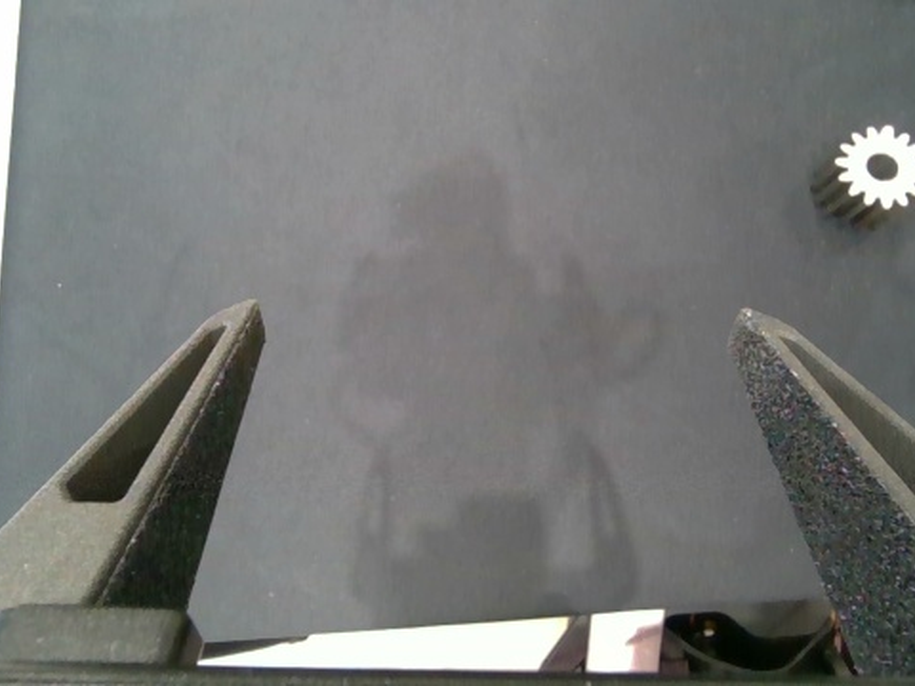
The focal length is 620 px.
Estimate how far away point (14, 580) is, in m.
0.07
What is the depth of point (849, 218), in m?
0.31
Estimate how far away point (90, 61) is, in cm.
36.1
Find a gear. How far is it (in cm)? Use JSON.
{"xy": [872, 178], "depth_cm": 29.0}
